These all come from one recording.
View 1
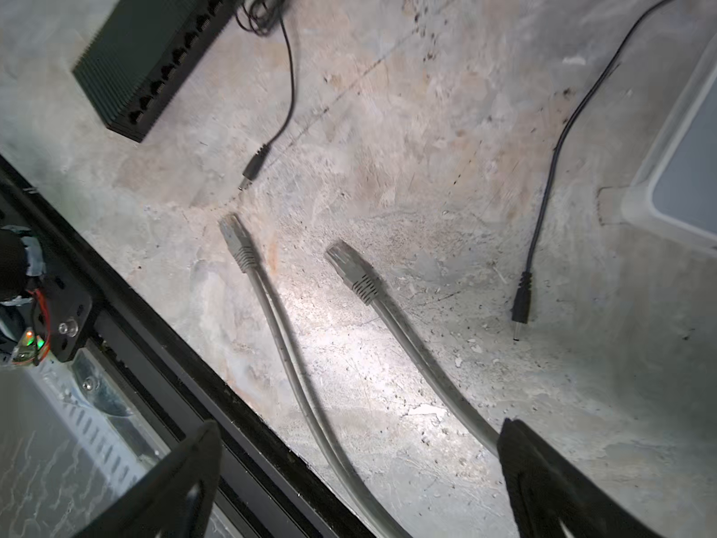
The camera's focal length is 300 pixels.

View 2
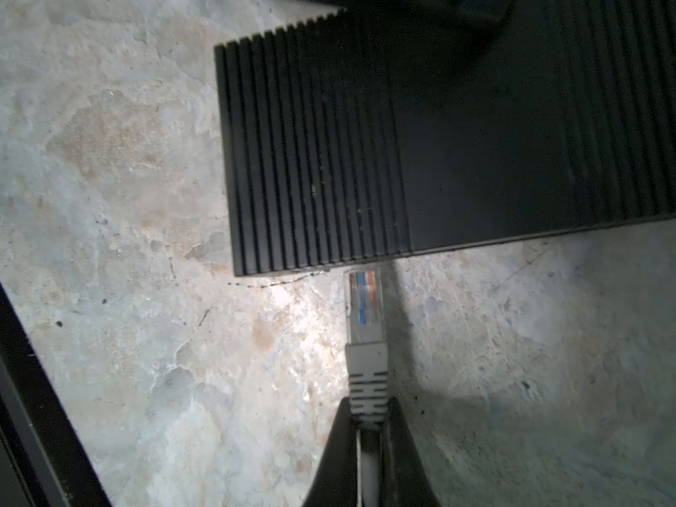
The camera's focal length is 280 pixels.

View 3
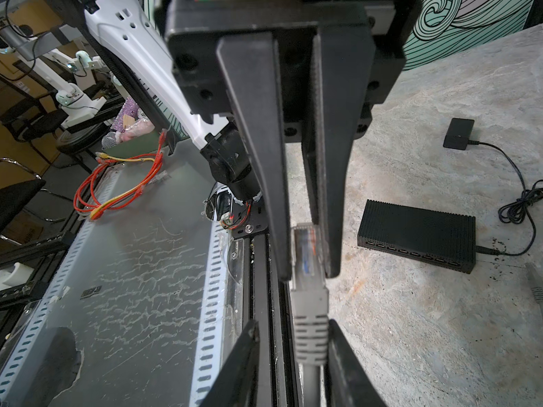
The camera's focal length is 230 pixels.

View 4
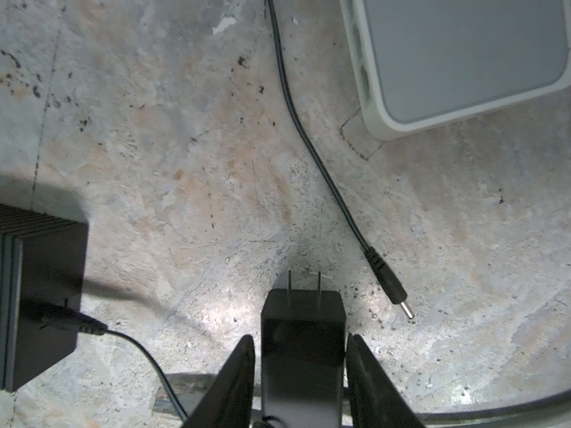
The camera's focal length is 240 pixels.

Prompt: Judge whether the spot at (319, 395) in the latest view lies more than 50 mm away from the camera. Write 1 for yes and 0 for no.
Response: 1

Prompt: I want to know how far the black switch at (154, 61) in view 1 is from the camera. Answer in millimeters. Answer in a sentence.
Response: The black switch at (154, 61) in view 1 appears at a camera distance of 223 mm.

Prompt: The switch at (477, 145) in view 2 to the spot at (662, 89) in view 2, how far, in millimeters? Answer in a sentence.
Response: Going straight from the switch at (477, 145) in view 2 to the spot at (662, 89) in view 2 covers 45 mm.

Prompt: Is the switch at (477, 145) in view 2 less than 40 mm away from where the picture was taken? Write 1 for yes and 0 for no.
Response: 0

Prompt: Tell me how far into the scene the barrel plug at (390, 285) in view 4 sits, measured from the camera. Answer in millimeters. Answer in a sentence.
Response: The distance from the camera to the barrel plug at (390, 285) in view 4 is 112 mm.

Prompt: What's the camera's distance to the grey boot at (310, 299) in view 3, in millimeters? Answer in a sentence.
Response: The camera sees the grey boot at (310, 299) in view 3 at a depth of 77 mm.

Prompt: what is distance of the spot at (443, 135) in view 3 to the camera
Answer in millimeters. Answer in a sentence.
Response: The spot at (443, 135) in view 3 sits 412 mm from the camera.

